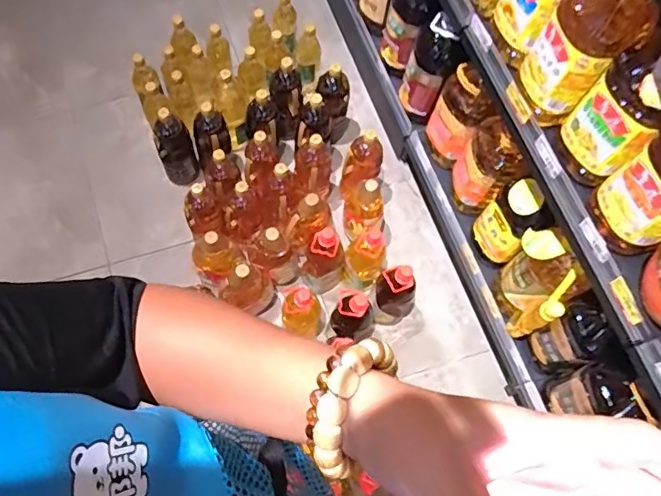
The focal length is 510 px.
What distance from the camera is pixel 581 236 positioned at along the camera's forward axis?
1097mm

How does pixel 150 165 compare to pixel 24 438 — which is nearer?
pixel 24 438

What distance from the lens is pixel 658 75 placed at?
0.957 metres

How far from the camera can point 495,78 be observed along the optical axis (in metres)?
1.308

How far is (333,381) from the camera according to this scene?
0.817ft

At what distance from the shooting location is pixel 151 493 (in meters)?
0.262

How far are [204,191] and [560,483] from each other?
1.296 meters

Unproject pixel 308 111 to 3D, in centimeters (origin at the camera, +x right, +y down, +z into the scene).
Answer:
(-7.7, -39.1, 158.1)

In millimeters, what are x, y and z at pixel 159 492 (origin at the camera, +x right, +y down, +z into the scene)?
(-99, 141, 267)

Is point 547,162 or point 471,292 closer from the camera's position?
point 547,162

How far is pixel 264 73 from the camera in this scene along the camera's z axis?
172.2 cm

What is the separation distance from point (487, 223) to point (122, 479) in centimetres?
130.7

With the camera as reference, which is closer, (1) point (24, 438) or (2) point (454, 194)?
(1) point (24, 438)

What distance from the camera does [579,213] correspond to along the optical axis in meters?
1.132

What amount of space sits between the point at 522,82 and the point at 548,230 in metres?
0.329

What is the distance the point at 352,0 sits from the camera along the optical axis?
198.4cm

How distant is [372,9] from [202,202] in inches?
36.26

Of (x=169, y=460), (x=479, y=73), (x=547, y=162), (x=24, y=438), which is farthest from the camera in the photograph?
(x=479, y=73)

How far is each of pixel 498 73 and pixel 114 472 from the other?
125.6 cm

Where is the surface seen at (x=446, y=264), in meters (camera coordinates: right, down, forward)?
(0.338, 0.060, 1.593)

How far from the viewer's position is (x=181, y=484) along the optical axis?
0.288m

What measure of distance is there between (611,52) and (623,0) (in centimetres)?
8.7

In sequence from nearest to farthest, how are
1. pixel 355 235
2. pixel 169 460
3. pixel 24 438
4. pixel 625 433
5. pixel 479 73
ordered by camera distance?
pixel 24 438 < pixel 625 433 < pixel 169 460 < pixel 479 73 < pixel 355 235
